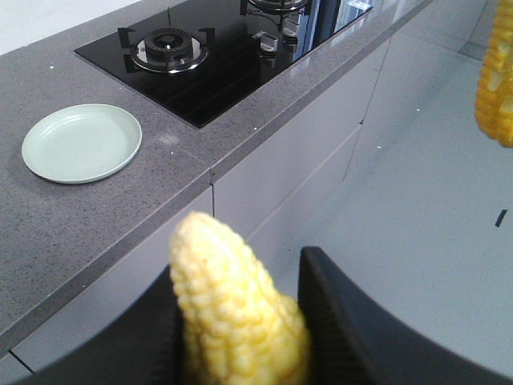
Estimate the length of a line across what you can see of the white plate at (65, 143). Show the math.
Actual size ≈ 19.5 cm
Edges: (22, 143), (139, 143)
Apparent size = 139 − 22 = 117 px
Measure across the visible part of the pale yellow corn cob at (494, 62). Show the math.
Actual size ≈ 7.3 cm
Edges: (494, 20), (494, 138)
Apparent size = 138 − 20 = 118 px
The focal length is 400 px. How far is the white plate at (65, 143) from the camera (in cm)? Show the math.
Depth = focal length × actual size / apparent size = 400 × 19.5 / 117 = 66.7 cm
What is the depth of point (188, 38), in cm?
92.6
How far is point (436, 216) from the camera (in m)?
1.73
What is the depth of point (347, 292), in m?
0.09
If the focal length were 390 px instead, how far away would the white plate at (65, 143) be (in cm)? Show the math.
Depth = focal length × actual size / apparent size = 390 × 19.5 / 117 = 65.0 cm
